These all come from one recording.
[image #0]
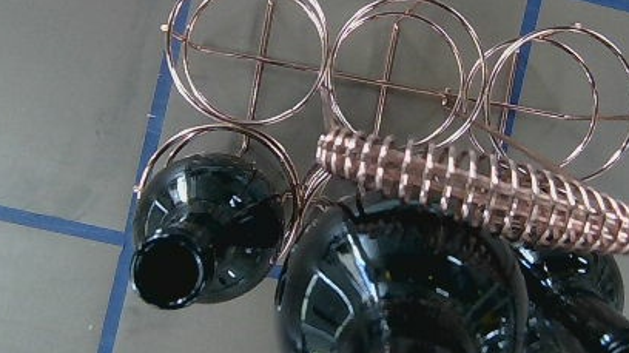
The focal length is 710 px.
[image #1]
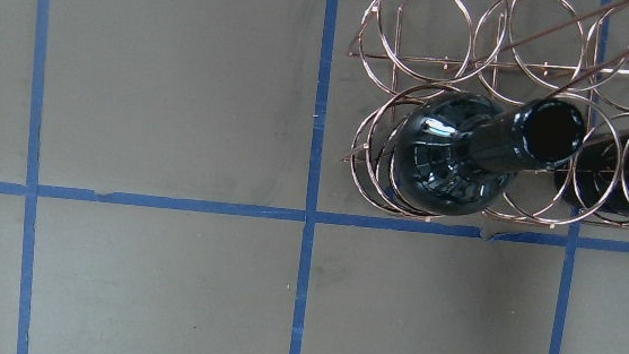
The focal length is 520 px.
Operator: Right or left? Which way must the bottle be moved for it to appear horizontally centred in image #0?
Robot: right
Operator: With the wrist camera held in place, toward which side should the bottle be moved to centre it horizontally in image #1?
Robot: left
